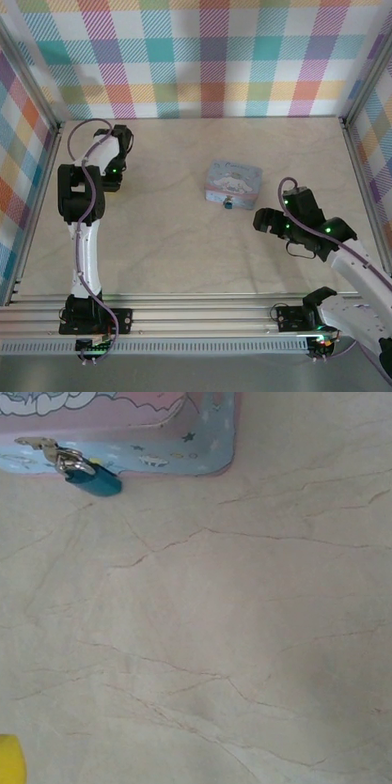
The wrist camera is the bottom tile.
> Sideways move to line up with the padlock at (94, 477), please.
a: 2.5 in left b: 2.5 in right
a
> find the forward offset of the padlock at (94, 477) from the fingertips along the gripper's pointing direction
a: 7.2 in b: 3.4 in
a
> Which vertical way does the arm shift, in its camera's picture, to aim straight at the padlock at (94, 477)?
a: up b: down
a
